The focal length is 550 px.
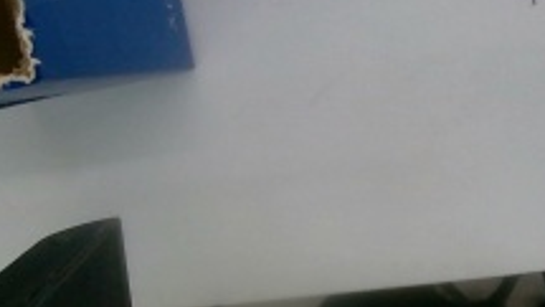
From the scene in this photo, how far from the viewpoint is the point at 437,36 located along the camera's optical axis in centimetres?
29.4

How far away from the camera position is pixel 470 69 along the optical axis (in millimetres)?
296

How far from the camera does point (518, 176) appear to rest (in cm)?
30.3

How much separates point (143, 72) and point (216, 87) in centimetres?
8.3

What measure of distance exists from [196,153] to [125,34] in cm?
11.3

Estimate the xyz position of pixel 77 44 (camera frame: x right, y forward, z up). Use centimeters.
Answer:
(-5.8, 17.5, 3.2)

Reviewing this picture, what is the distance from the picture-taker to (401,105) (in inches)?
11.91

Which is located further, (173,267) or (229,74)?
(173,267)

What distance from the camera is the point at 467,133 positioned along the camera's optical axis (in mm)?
302

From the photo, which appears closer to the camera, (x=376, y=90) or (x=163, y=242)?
(x=376, y=90)

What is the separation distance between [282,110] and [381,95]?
55mm

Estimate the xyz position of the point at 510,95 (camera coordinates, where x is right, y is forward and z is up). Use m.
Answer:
(0.131, 0.296, 0.032)

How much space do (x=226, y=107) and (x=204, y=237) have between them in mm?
78

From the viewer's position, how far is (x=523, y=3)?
0.29 metres

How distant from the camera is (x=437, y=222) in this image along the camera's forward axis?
0.31 m

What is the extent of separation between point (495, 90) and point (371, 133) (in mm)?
72

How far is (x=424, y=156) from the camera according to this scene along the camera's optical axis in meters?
0.31

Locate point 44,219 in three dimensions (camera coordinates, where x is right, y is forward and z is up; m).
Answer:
(-0.135, 0.336, -0.040)

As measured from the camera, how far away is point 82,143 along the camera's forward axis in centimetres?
32.5

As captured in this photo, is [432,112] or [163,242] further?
[163,242]

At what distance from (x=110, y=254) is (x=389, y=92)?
235 millimetres
